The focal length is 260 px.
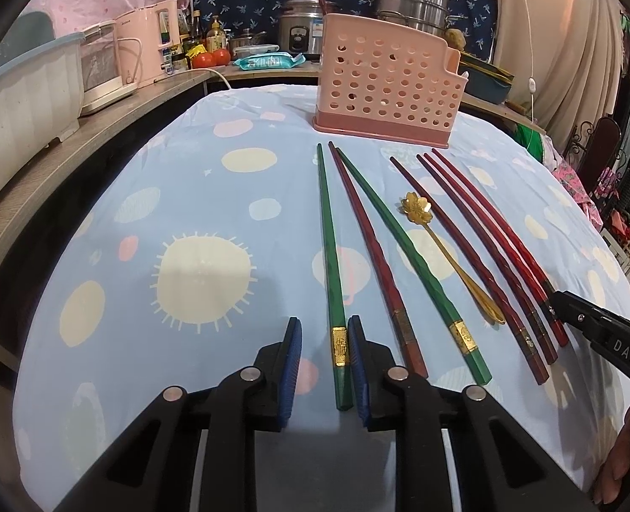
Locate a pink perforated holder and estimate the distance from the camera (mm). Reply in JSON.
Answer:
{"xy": [386, 96], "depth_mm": 248}

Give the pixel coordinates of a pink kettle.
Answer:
(145, 45)

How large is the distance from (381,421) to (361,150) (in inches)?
9.87

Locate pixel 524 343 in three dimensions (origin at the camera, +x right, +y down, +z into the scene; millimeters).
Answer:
(128, 54, 115)

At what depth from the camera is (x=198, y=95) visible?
48.0 cm

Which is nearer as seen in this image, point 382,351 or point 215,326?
point 382,351

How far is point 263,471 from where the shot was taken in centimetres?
7.8

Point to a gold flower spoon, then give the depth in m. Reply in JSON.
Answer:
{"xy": [445, 253], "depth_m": 0.165}

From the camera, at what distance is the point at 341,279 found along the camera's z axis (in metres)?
0.146

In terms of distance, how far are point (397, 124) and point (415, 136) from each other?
3.1 cm

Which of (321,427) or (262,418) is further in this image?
(321,427)

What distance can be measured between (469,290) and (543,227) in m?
0.167

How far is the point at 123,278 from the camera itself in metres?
0.135

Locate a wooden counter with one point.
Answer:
[111,122]

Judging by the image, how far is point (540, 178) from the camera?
0.287 metres

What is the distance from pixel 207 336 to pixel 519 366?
176 mm

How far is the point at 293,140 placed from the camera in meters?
0.260

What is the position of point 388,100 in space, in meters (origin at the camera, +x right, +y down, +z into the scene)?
(0.083, -0.179, 0.252)

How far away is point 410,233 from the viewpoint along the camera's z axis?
0.176m

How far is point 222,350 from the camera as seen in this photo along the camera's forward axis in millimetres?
114

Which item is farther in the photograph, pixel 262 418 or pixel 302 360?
pixel 302 360
